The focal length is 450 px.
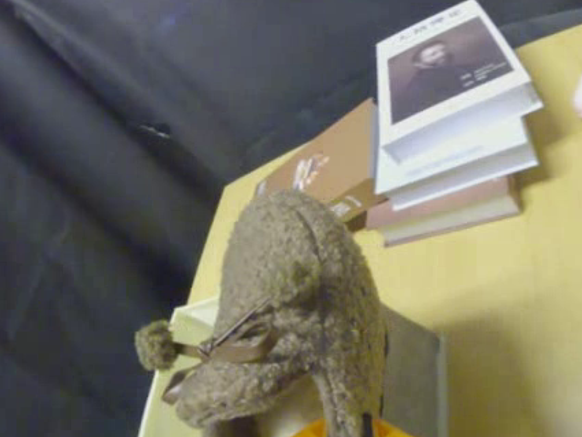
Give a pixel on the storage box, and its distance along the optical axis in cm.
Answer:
(414,371), 30.9 cm

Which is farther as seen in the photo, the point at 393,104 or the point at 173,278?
the point at 173,278

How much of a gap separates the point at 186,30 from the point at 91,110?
290mm

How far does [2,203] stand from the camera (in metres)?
0.726

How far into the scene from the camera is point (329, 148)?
1.930 ft

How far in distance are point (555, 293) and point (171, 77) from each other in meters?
0.859

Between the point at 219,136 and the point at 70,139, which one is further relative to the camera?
the point at 219,136

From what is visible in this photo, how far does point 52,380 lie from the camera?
26.39 inches

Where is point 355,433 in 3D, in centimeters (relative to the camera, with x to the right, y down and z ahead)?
(1.7, 7.2, 11.7)

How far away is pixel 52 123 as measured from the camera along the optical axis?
84.0 centimetres

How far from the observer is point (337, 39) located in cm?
77.3

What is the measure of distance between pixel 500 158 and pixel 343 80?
525 mm

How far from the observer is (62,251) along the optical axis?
31.11 inches

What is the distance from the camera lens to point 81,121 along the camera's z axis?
2.894ft

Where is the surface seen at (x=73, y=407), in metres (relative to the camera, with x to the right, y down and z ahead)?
(-0.407, 0.373, 0.674)

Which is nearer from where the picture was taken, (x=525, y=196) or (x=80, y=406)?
(x=525, y=196)

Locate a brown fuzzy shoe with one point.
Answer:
(291, 315)

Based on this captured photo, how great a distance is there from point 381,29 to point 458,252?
1.753 feet

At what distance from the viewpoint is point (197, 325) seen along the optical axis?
0.410 meters
